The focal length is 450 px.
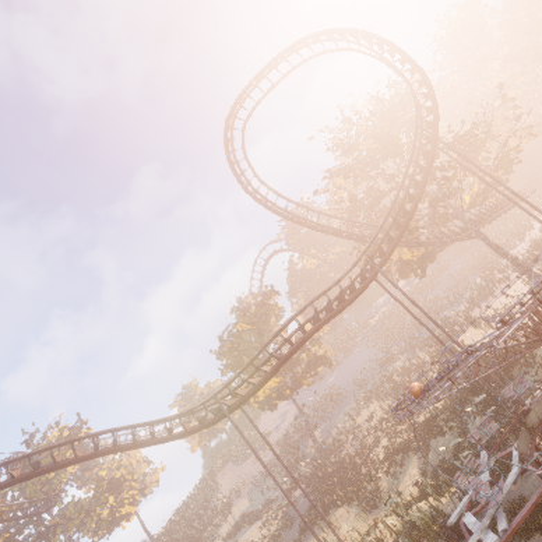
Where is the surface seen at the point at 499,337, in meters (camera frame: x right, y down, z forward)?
(6.54, 1.77, 13.47)

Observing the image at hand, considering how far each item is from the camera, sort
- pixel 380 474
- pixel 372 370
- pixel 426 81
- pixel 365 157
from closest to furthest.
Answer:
pixel 426 81, pixel 380 474, pixel 365 157, pixel 372 370

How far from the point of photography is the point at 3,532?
151 feet

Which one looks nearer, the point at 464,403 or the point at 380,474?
the point at 464,403

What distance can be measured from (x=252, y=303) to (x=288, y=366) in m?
6.62

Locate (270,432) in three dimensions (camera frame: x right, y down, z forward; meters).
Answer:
(-0.23, 21.41, 64.94)

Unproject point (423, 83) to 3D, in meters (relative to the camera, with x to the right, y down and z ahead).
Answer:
(8.75, -10.88, 24.65)

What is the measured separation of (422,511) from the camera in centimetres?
2034

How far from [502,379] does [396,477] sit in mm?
8932

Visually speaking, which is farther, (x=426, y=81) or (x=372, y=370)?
(x=372, y=370)

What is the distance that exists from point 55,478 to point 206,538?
16.6 metres

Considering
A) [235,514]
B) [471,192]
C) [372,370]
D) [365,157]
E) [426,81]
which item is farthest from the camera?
[372,370]

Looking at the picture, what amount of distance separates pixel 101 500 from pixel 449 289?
4580 centimetres

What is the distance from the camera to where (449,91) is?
62.1 m

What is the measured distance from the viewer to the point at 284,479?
43.9m

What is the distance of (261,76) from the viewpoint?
29.0 metres

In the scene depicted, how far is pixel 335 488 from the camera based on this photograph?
33.9 meters

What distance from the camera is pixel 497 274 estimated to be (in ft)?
158

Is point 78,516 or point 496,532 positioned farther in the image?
point 78,516

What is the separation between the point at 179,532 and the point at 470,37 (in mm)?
72815

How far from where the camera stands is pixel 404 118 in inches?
1282

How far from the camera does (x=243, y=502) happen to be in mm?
51377

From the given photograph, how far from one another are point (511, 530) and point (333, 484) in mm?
26008
